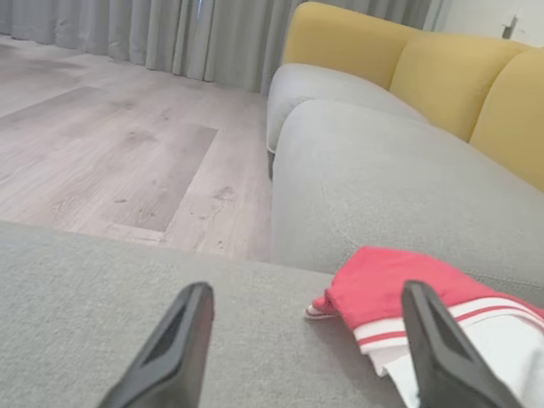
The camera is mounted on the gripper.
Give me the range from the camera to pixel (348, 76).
Pixel (348, 76) sits about 94.1 in away.
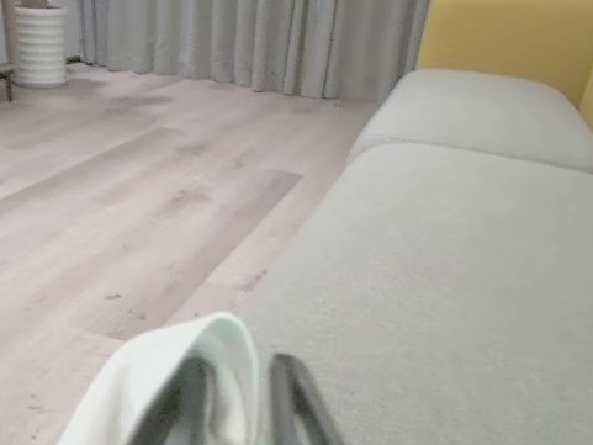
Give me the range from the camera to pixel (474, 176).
Pixel (474, 176) sits about 42.7 in away.
